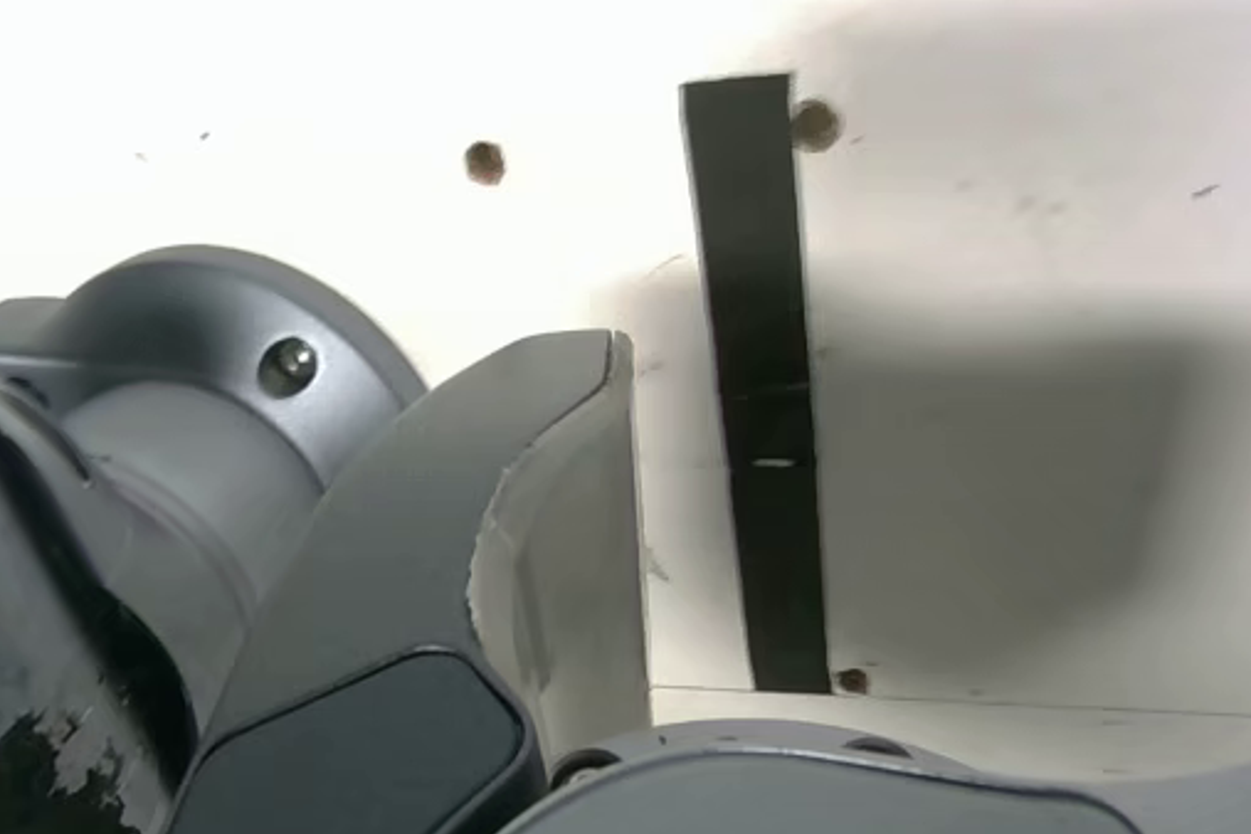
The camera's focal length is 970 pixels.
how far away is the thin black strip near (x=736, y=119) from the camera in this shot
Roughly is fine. Depth: 18 centimetres.
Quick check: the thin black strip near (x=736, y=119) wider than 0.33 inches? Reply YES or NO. YES
